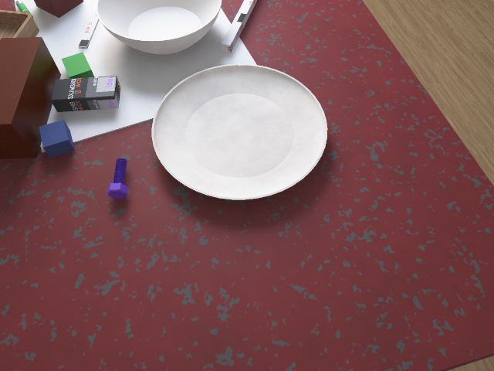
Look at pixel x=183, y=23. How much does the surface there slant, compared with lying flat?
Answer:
0 deg.
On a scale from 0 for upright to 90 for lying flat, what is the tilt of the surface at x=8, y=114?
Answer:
90 deg.
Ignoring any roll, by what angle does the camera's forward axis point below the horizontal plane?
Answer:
58 deg.
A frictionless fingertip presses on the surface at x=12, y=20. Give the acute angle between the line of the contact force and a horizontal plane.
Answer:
0 deg.
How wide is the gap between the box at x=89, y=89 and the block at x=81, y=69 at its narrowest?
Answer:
9mm.
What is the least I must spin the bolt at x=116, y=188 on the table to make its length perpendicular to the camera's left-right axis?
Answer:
4 deg.
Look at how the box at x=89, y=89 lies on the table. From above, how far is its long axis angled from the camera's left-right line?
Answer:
6 deg.
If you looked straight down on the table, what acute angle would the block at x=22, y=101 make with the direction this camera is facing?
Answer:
3 deg.
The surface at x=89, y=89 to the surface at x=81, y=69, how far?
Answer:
49mm.
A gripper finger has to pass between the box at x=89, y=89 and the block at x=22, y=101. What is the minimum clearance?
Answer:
8mm.
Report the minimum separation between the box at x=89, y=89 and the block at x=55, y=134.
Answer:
31mm.
